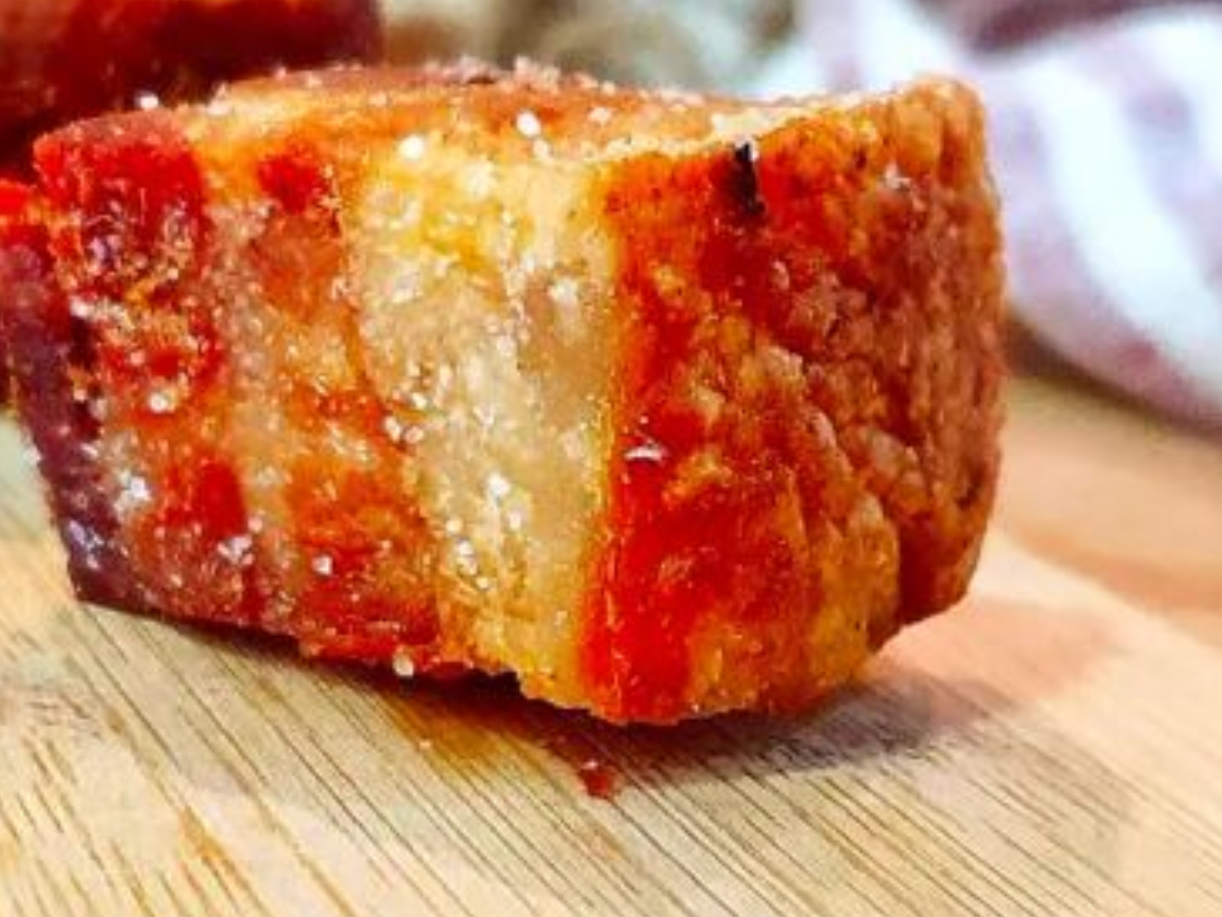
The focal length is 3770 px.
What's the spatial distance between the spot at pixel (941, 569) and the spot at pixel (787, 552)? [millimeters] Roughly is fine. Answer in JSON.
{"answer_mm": 15}
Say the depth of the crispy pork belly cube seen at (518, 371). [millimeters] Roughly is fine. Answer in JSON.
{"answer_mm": 223}
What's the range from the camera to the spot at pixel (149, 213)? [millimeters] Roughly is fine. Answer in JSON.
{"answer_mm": 237}
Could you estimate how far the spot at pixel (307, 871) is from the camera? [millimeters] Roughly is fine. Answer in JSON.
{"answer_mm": 210}
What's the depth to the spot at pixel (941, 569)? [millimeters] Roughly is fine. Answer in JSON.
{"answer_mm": 235}
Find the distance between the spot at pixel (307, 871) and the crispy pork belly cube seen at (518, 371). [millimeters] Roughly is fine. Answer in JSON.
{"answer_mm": 32}
